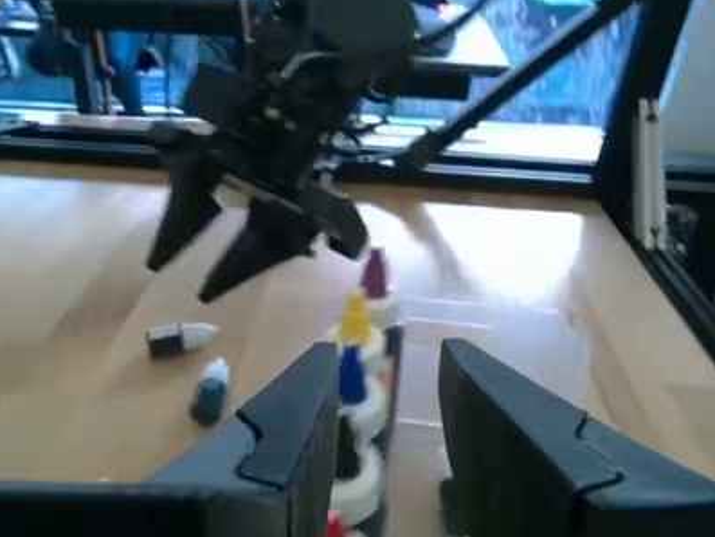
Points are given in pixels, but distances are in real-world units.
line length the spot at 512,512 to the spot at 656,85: 62.2 centimeters
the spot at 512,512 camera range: 7.4 centimeters
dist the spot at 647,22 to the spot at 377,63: 35.4 centimeters
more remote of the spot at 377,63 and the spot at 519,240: the spot at 519,240
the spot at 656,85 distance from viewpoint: 59.1 centimeters
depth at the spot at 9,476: 29.8 centimeters
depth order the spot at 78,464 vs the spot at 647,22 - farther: the spot at 647,22
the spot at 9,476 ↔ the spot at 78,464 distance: 3.5 centimeters
